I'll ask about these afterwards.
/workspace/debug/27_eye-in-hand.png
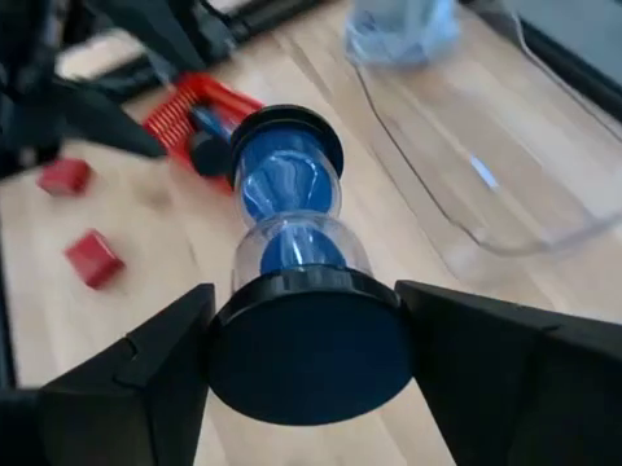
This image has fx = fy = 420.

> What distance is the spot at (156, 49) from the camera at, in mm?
approx. 186 mm
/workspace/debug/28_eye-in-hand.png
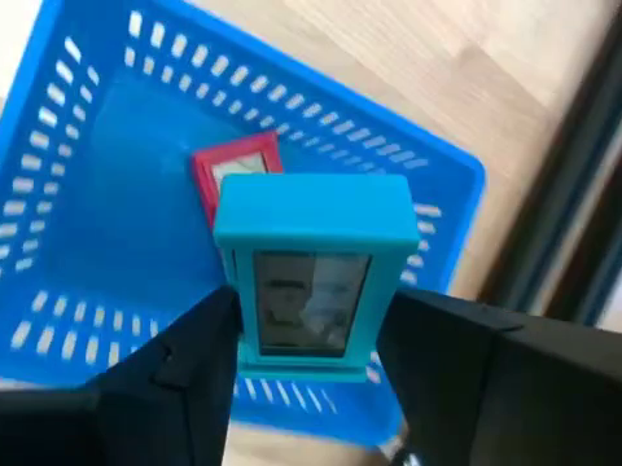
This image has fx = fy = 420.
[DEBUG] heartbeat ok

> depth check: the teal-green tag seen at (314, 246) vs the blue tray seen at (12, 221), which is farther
the blue tray
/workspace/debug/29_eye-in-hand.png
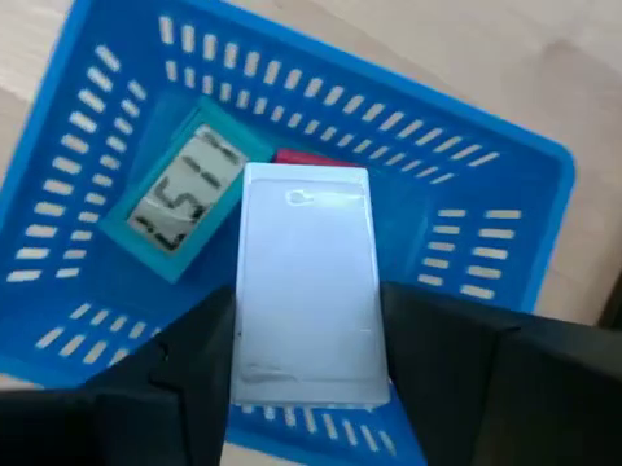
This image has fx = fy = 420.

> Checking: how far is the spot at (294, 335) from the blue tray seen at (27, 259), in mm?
approx. 84 mm
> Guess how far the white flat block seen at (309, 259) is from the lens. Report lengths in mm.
approx. 104 mm
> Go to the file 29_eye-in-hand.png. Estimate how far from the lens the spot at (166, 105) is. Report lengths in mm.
approx. 161 mm
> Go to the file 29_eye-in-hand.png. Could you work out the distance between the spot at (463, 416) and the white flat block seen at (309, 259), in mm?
approx. 48 mm
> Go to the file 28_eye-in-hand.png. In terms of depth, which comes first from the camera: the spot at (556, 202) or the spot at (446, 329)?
the spot at (446, 329)
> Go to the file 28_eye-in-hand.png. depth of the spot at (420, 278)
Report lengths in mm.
approx. 172 mm
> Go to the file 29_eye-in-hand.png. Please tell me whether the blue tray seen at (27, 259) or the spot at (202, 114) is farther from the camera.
the spot at (202, 114)
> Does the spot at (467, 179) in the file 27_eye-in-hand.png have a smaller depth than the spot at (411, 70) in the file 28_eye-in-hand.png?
no
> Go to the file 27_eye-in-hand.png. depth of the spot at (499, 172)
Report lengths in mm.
approx. 475 mm
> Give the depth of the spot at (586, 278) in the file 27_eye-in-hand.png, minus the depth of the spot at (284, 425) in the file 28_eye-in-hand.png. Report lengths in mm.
274 mm
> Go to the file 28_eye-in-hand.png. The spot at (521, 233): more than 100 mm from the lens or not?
yes
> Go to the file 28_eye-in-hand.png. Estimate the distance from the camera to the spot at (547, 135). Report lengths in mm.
approx. 255 mm
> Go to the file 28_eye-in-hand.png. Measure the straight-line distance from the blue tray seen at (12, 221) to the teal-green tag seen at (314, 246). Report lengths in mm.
approx. 99 mm
